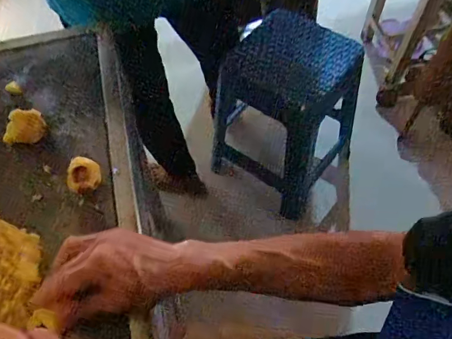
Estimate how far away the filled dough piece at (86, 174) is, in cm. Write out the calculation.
Endpoints: (81, 156), (81, 193)
Actual size ~ 4.6 cm
Apparent size = 193 - 156 = 37 px
Focal length ~ 410 px
Distance = focal length * actual size / apparent size = 410 * 4.6 / 37 = 51.0 cm
